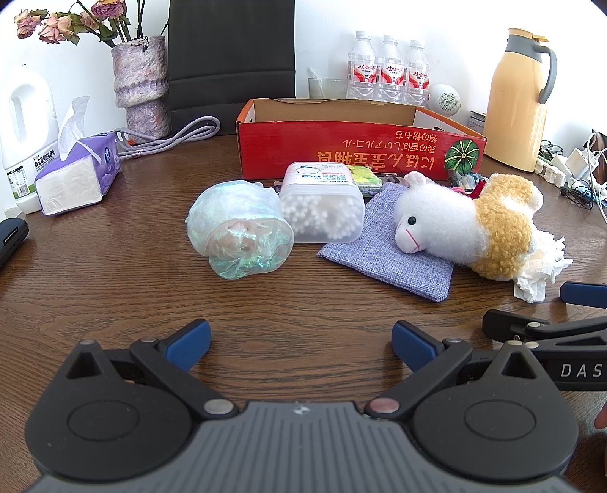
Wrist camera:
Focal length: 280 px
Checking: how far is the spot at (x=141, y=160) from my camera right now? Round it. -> 41 cm
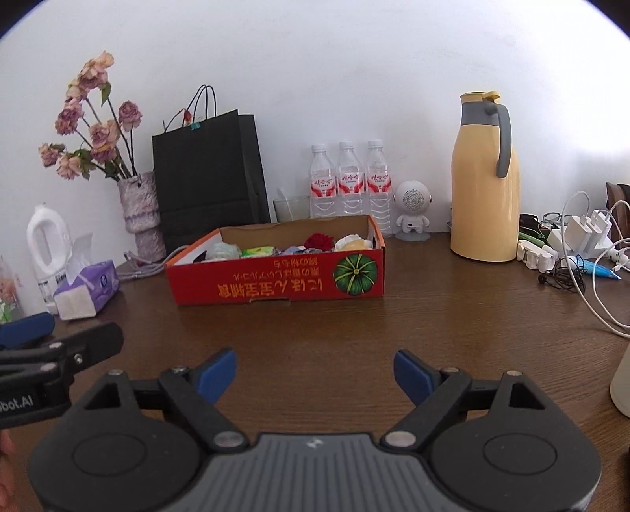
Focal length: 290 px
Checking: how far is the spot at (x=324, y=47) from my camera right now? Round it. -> 53 cm
